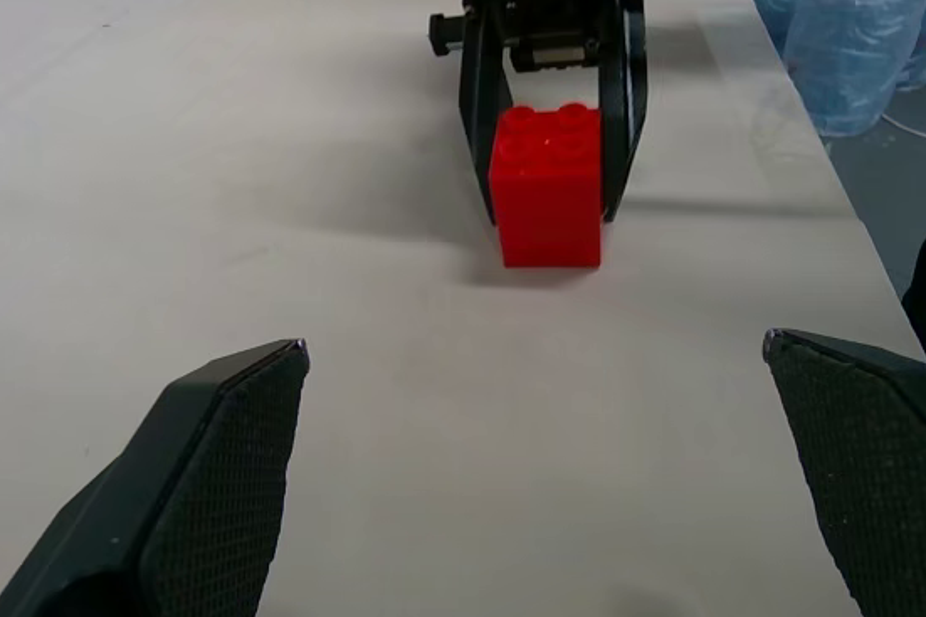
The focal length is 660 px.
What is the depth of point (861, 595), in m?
0.077
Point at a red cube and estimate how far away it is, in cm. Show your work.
Pixel: (548, 153)
Endpoints: (545, 113), (545, 266)
Size in pixels = 266 − 113 = 153 px
True size ≈ 4.6 cm
Distance from the camera = focal length × true size / size in pixels = 660 × 4.6 / 153 = 19.8 cm
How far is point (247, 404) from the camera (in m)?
0.078
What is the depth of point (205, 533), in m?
0.066
